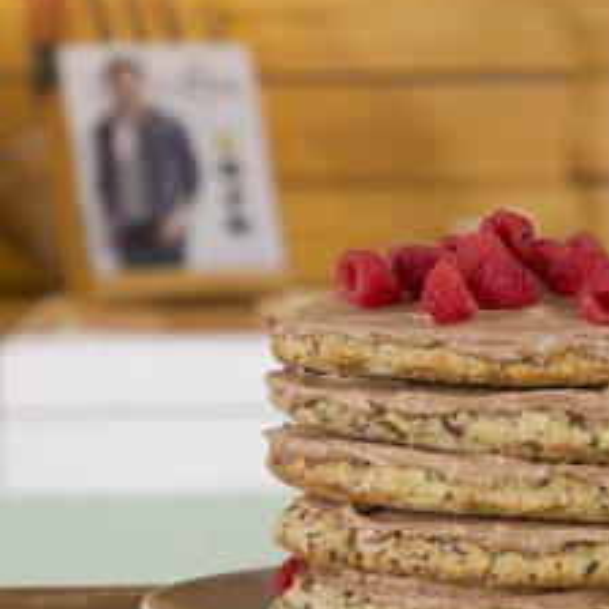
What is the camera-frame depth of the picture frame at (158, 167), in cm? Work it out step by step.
Opposite edges: (167, 42), (167, 291)
Actual size parallel to the image plane ~ 22.0 cm
Size in pixels = 291 - 42 = 249 px
Focal length ~ 3480 px
Distance = focal length * actual size / size in pixels = 3480 * 22.0 / 249 = 307.5 cm
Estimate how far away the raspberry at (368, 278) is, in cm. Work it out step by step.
Opposite edges: (335, 279), (399, 280)
Actual size parallel to the image plane ~ 2.3 cm
Size in pixels = sqrt((399 - 335)**2 + (280 - 279)**2) = 64 px
Distance = focal length * actual size / size in pixels = 3480 * 2.3 / 64 = 125.1 cm
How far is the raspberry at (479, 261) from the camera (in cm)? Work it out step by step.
Opposite edges: (499, 239), (464, 278)
Actual size parallel to the image plane ~ 1.8 cm
Size in pixels = sqrt((499 - 464)**2 + (278 - 239)**2) = 52 px
Distance = focal length * actual size / size in pixels = 3480 * 1.8 / 52 = 120.5 cm
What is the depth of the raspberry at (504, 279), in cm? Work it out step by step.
Opposite edges: (475, 284), (542, 284)
Actual size parallel to the image plane ~ 2.4 cm
Size in pixels = 542 - 475 = 67 px
Distance = focal length * actual size / size in pixels = 3480 * 2.4 / 67 = 124.7 cm
